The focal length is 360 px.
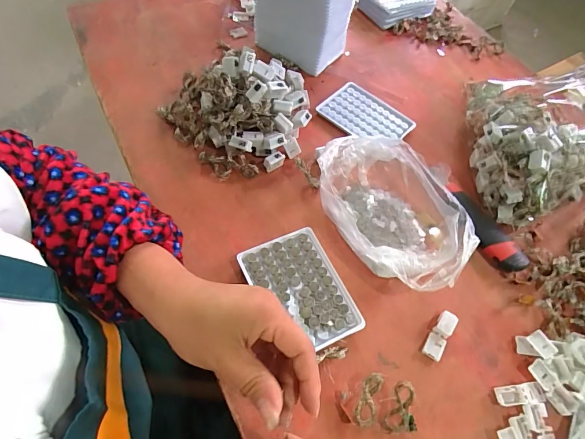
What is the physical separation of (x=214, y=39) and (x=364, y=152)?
0.33 meters

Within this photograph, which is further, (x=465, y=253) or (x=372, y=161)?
(x=372, y=161)

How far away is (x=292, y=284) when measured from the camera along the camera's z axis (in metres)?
0.40

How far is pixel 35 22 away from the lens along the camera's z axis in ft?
4.73

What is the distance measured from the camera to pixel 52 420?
0.807 feet

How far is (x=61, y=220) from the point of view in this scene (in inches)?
11.11

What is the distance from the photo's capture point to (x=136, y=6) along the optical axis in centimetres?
61.9

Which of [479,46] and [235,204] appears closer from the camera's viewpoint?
[235,204]

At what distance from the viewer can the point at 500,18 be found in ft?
5.51

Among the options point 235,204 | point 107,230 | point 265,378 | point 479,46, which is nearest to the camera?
point 265,378

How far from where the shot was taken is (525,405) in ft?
1.18

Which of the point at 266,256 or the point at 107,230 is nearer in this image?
the point at 107,230

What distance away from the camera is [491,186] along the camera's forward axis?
48.4 centimetres

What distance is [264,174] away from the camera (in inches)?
19.03

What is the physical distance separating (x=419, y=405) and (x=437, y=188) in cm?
24.5

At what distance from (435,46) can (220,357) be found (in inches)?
27.56

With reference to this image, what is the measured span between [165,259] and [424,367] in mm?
284

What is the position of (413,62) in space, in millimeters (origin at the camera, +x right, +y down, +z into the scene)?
(223, -288, 659)

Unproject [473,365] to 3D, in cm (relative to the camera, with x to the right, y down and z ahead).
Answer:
(19.6, 15.8, 38.5)

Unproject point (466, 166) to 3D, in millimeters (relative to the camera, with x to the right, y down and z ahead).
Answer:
(256, -78, 524)

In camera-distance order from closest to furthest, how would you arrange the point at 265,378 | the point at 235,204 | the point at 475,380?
the point at 265,378, the point at 475,380, the point at 235,204

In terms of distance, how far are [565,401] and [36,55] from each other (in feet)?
5.91

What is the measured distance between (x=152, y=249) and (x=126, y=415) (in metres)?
0.13
